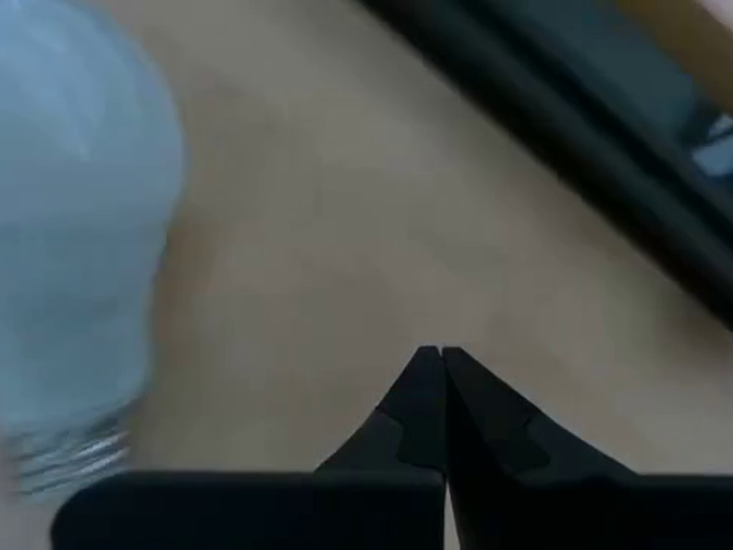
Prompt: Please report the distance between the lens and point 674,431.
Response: I'd estimate 141 millimeters.

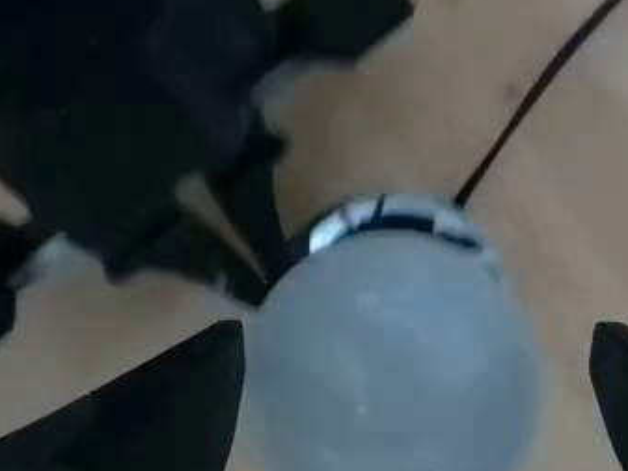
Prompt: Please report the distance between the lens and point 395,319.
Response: I'd estimate 114 millimeters.

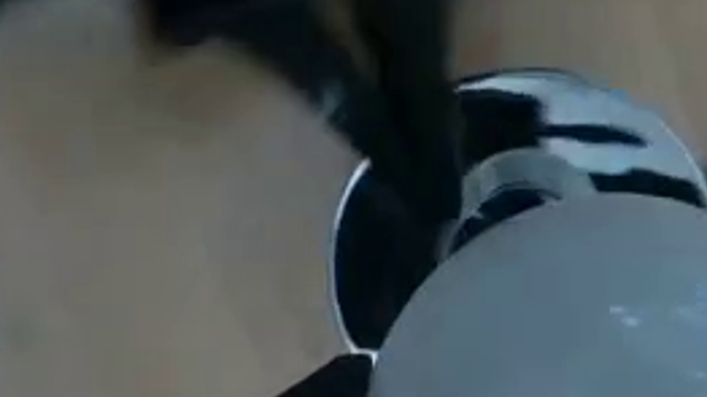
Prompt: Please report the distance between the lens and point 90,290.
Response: I'd estimate 244 millimeters.

